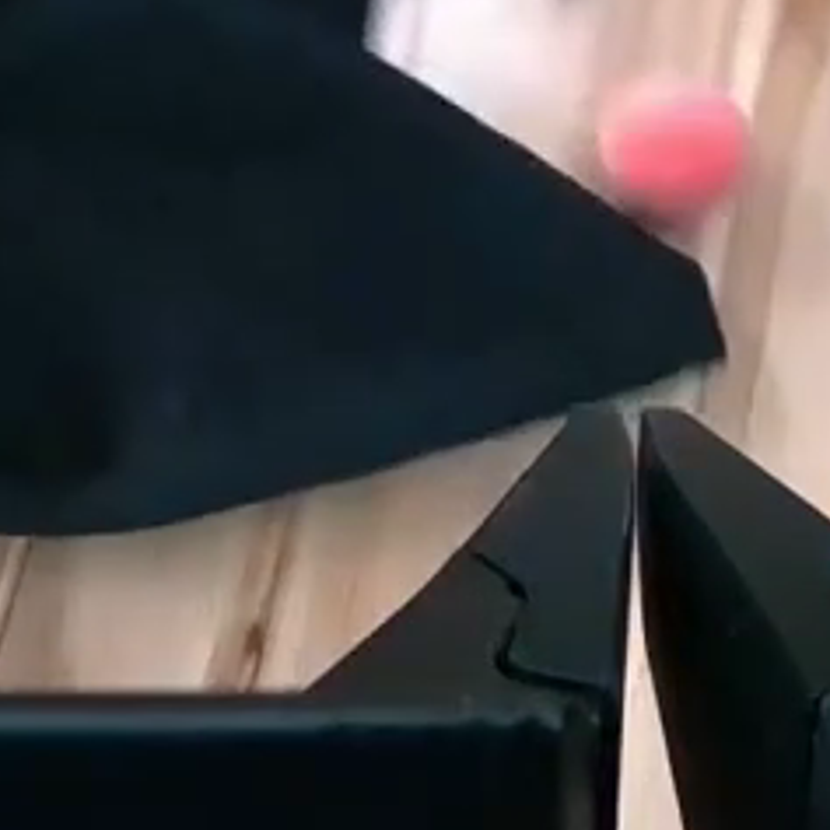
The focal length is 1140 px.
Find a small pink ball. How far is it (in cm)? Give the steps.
Position in the image: (674, 124)
Endpoints: (600, 150), (747, 150)
Size in pixels = 747 − 600 = 147 px
Actual size ≈ 3.2 cm
Distance from the camera = focal length × actual size ÷ size in pixels = 1140 × 3.2 ÷ 147 = 24.8 cm
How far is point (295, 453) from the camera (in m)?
0.226
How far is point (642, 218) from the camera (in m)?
0.258
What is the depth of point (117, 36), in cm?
22.0
